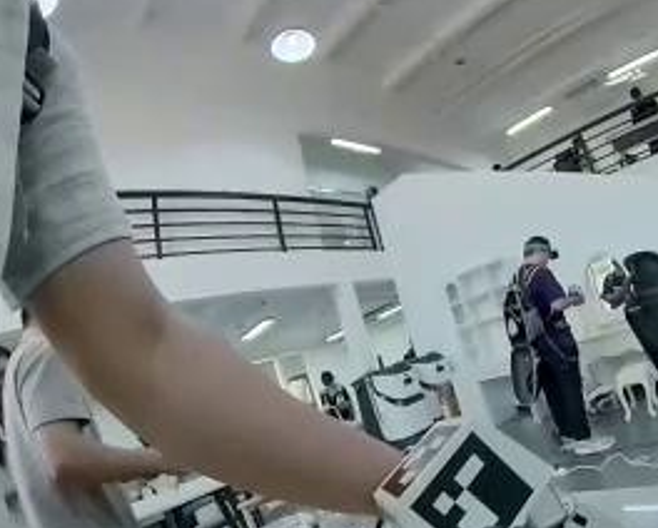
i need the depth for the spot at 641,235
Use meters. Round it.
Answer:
Roughly 2.91 m.
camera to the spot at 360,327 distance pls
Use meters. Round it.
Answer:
Roughly 5.31 m.
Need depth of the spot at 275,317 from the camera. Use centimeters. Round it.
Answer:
Roughly 596 cm.
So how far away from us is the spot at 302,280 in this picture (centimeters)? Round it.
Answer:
Roughly 513 cm.
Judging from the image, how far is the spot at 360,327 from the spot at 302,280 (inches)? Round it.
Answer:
Roughly 40 in.
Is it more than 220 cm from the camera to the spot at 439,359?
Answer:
Yep.
